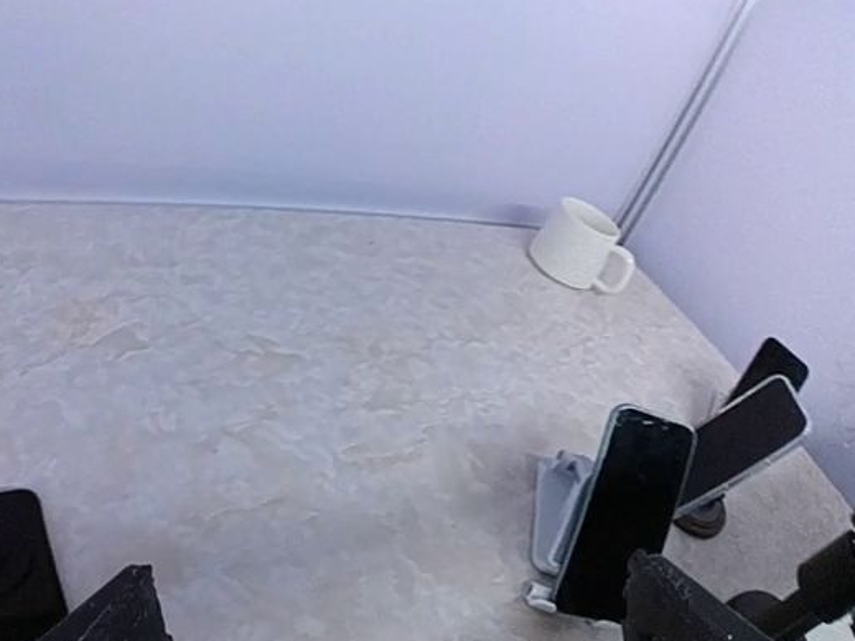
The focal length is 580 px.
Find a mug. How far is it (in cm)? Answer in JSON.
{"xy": [574, 244], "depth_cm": 69.7}
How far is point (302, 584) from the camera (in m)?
0.310
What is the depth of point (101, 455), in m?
0.324
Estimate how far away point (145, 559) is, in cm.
28.6
